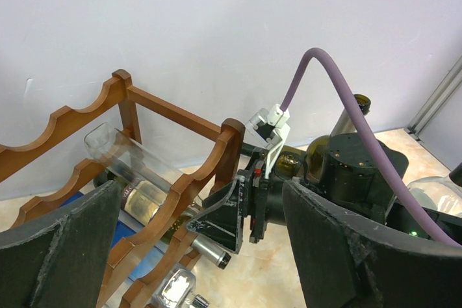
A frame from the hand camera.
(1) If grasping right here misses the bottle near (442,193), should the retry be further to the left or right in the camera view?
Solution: Right
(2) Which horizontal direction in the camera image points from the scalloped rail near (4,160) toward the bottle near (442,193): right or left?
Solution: Right
